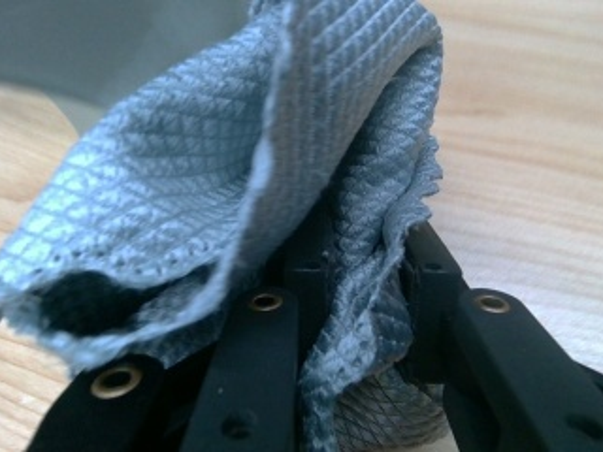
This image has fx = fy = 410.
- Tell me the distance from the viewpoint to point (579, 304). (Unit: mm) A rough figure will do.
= 119
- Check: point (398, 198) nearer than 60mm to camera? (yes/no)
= No.
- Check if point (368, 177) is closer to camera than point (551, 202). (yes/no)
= Yes.
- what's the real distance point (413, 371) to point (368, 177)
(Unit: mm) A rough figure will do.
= 43
